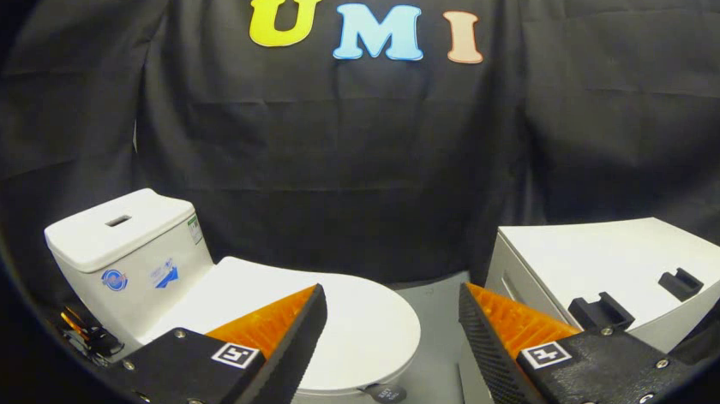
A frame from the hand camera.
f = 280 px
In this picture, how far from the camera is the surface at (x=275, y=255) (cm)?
The surface at (x=275, y=255) sits about 118.3 centimeters away.
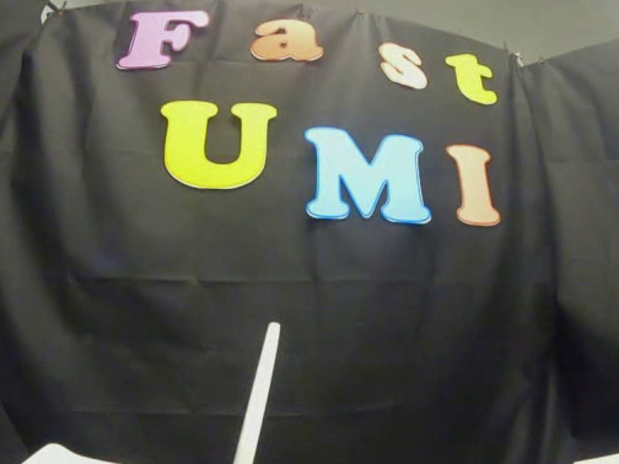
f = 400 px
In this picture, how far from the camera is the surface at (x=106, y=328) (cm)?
The surface at (x=106, y=328) sits about 90.5 centimeters away.
